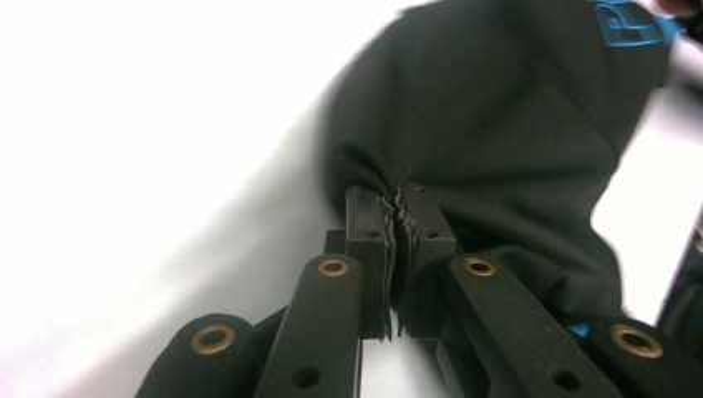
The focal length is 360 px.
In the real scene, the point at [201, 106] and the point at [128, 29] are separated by 75mm, point to point.
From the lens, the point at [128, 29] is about 219mm away.
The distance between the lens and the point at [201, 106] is 204mm.
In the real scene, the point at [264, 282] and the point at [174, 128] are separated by 99mm, point to point.
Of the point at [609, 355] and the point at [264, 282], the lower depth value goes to the point at [609, 355].
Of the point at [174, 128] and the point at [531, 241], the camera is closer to the point at [531, 241].
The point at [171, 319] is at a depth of 150mm.
